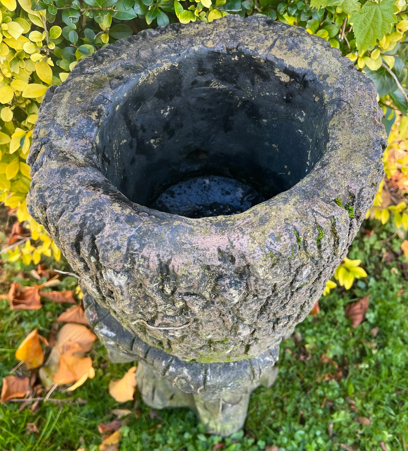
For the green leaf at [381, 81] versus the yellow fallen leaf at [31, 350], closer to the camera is the green leaf.
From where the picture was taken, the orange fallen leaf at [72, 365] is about 95.8 cm away.
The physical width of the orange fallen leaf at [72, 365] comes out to 6.7 cm.
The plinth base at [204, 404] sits 87.4 cm from the camera.
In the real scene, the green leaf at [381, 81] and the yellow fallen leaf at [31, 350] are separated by 67.2 cm, point to point.
